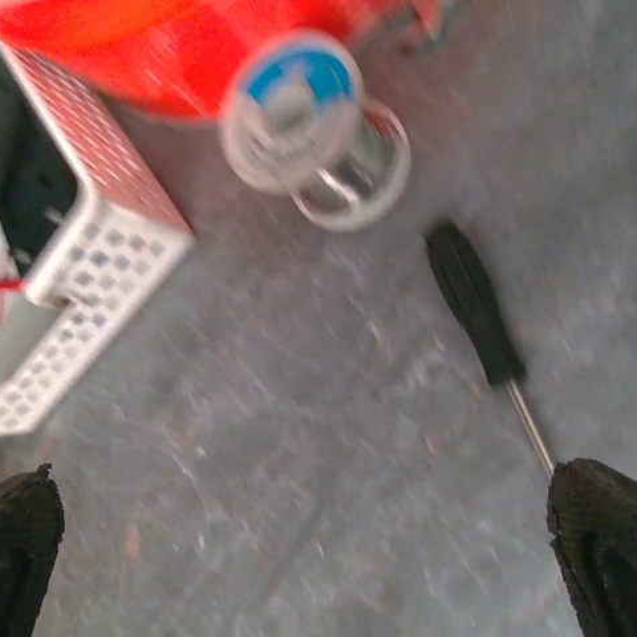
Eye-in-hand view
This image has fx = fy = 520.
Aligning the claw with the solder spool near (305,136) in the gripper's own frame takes 0.004 m right and 0.045 m up.
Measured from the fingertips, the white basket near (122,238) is 0.198 m away.
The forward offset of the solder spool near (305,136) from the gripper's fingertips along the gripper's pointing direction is 0.141 m.
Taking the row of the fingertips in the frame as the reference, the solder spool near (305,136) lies above it.
